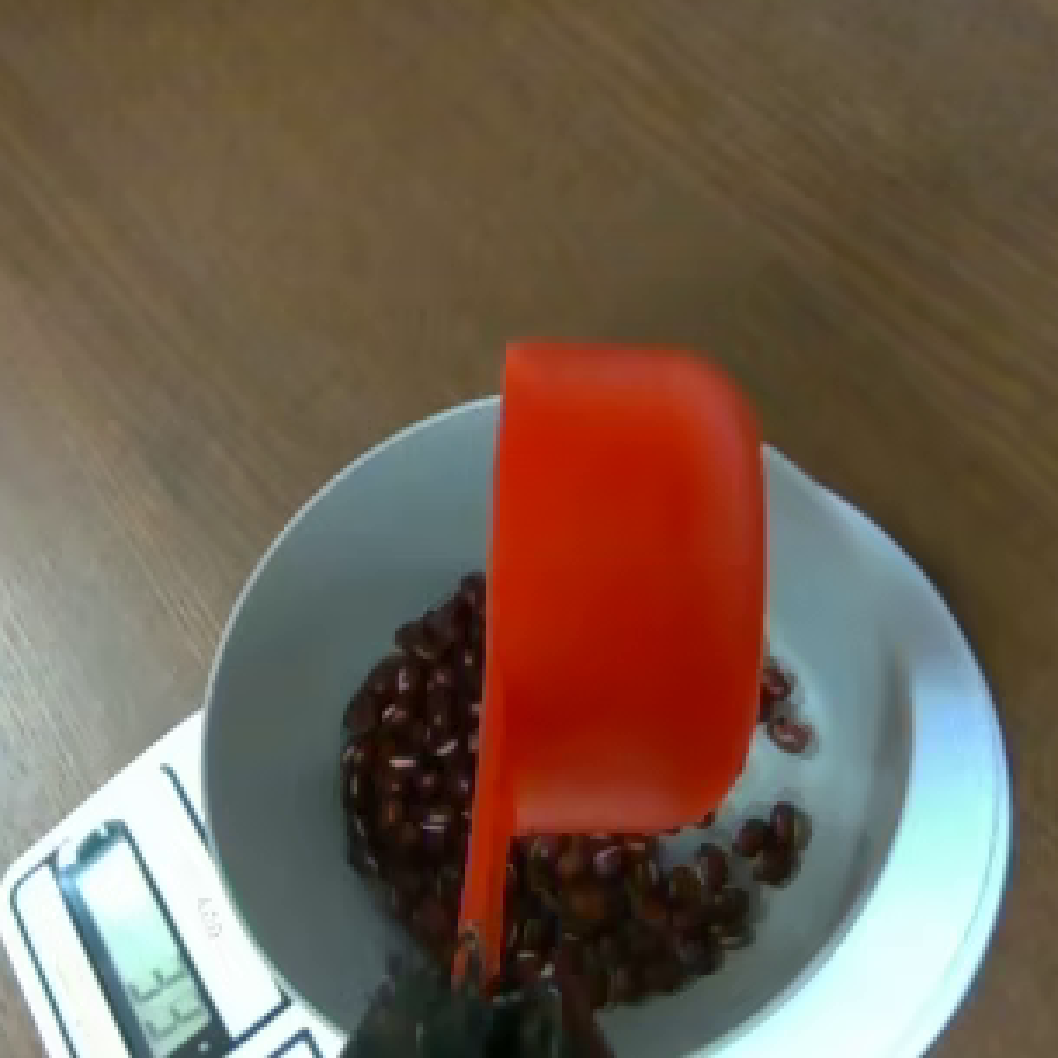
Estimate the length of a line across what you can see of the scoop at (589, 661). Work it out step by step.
Actual size ≈ 2.6 cm
Endpoints: (488, 654), (758, 674)
Size in pixels = √((758 - 488)² + (674 - 654)²) = 271 px
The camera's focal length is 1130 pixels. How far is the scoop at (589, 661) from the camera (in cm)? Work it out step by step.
Distance from the camera = focal length · actual size / size in pixels = 1130 · 2.6 / 271 = 10.8 cm
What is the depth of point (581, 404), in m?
0.110
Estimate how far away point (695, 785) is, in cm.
10.8
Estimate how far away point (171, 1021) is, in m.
0.255
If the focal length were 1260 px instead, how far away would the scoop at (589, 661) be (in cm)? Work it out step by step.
Distance from the camera = focal length · actual size / size in pixels = 1260 · 2.6 / 271 = 12.1 cm
